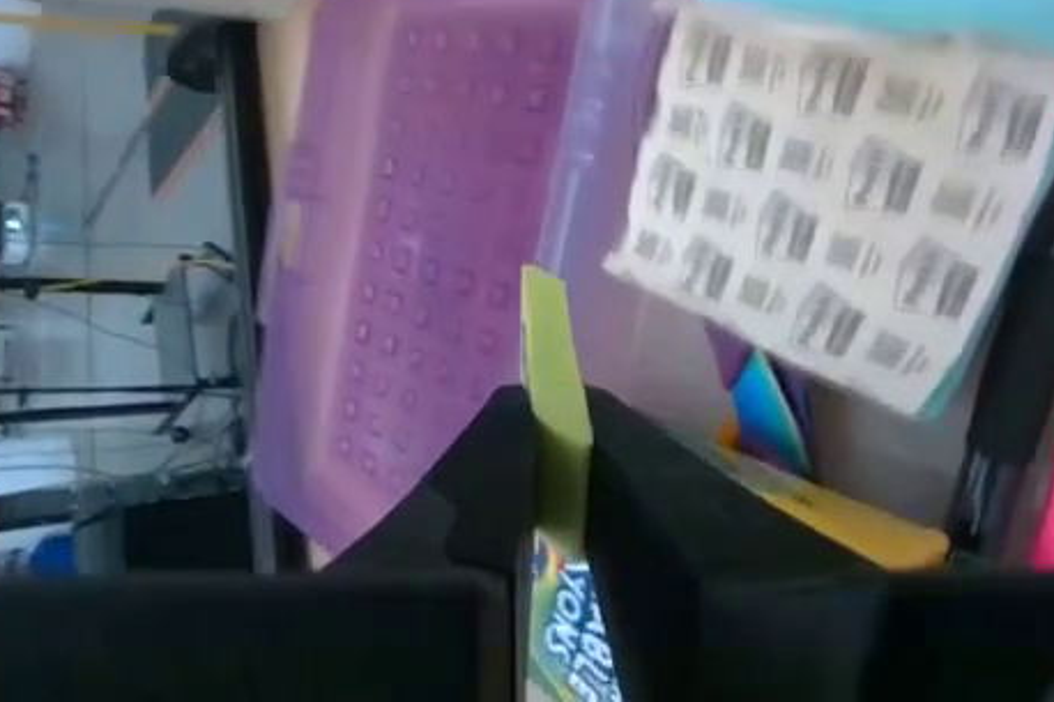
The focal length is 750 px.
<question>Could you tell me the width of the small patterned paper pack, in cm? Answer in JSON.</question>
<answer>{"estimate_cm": 7.6}</answer>
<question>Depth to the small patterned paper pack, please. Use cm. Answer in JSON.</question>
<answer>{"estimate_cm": 13.8}</answer>
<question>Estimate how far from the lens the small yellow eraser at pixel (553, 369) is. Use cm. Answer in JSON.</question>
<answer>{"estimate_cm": 10.3}</answer>
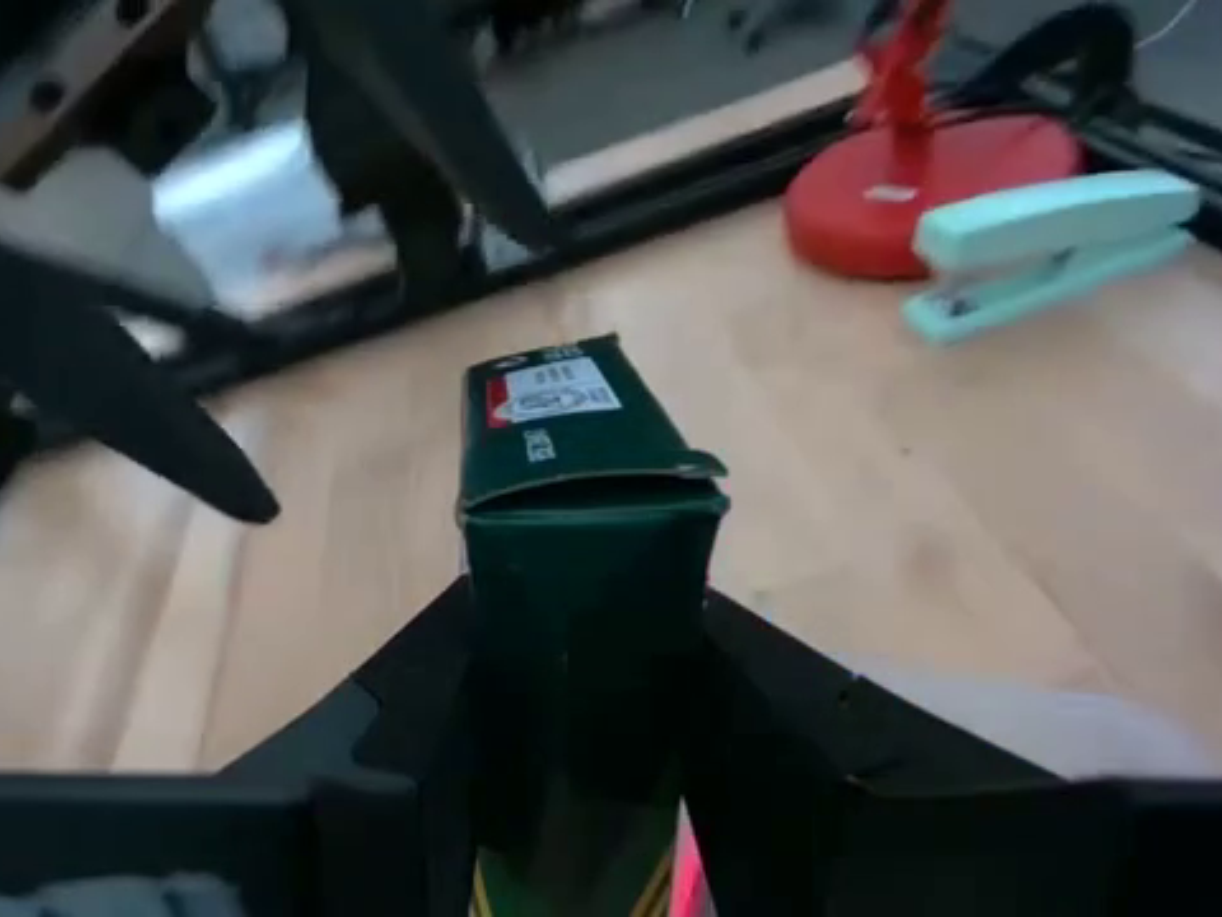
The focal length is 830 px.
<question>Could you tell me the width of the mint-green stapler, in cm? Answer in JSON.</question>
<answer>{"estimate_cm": 5.5}</answer>
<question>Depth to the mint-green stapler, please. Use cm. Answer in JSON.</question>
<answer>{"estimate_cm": 36.0}</answer>
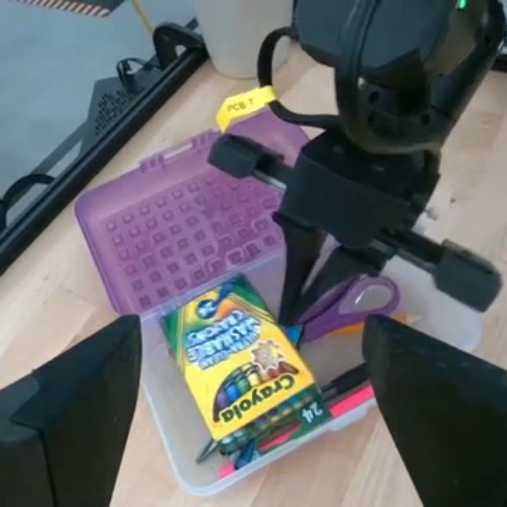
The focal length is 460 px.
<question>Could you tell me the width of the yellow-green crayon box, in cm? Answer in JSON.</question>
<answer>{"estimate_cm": 7.1}</answer>
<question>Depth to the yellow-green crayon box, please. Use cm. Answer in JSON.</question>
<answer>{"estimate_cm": 29.3}</answer>
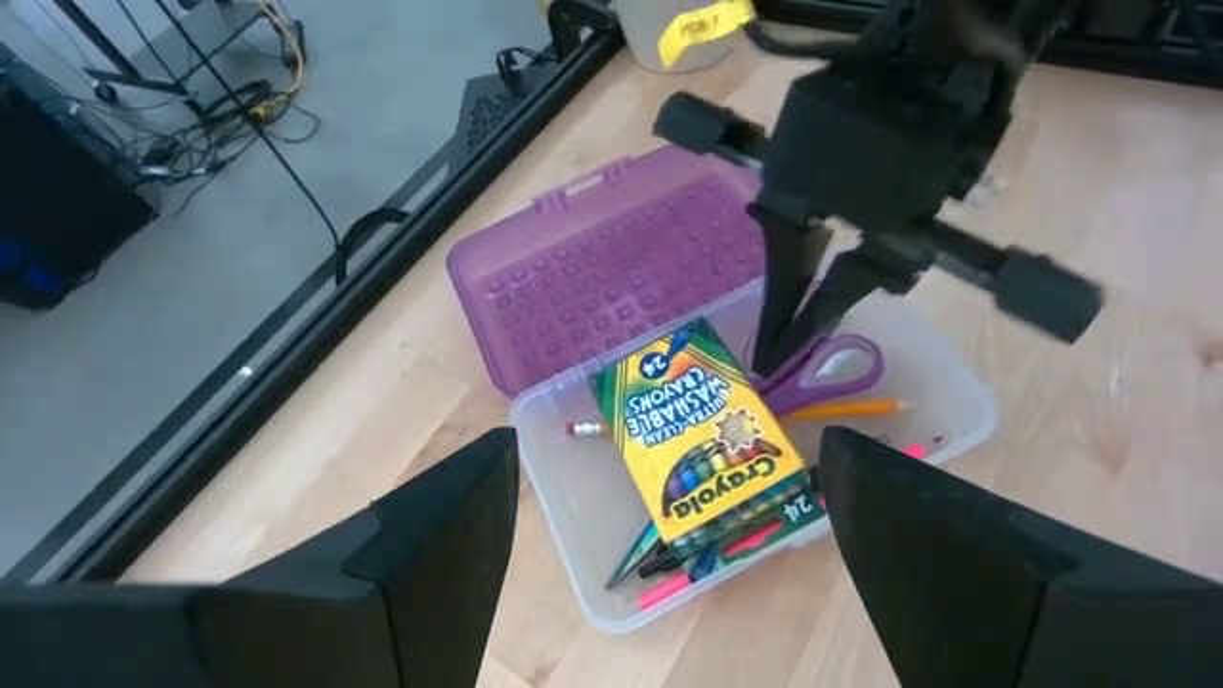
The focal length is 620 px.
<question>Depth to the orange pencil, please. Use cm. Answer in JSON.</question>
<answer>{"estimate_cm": 32.7}</answer>
